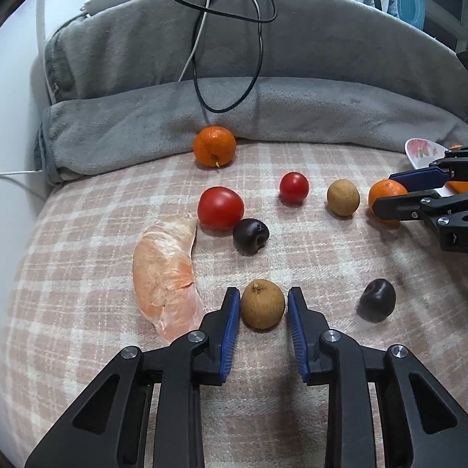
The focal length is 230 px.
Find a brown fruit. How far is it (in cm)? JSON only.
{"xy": [262, 304], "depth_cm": 11.2}
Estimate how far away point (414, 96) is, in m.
0.243
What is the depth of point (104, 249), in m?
0.144
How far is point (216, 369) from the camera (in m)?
0.066
